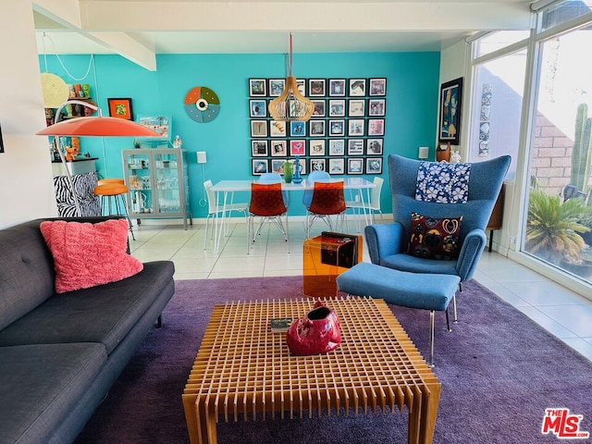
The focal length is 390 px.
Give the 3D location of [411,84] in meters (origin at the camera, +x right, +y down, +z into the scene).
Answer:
(1.70, -2.03, 5.73)

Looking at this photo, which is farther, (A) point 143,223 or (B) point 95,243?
(A) point 143,223

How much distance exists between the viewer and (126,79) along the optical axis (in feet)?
18.3

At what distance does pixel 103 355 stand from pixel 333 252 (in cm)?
188

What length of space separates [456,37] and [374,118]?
148cm

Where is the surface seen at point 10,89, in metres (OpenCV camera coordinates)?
(-1.83, -0.85, 2.49)

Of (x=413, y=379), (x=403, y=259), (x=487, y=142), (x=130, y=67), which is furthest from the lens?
(x=130, y=67)

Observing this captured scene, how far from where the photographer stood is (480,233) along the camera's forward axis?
2.44 meters

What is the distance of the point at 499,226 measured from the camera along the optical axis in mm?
4156

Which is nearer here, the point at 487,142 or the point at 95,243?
the point at 95,243

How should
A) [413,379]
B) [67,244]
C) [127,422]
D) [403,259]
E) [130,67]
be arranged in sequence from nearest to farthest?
1. [413,379]
2. [127,422]
3. [67,244]
4. [403,259]
5. [130,67]

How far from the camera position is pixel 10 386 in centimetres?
129

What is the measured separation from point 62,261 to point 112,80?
14.1ft

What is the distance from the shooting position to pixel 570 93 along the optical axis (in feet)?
10.6

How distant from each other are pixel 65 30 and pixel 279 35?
7.25ft

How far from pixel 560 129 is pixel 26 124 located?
4.17 metres

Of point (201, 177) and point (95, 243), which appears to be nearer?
point (95, 243)

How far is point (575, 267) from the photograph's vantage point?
3.18 metres

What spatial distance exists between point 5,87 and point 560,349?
371 cm

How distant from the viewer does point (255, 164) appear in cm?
589

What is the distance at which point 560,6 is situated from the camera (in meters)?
3.34

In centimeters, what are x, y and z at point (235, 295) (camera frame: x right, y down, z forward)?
(-48, 58, 306)

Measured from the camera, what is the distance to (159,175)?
5633 millimetres
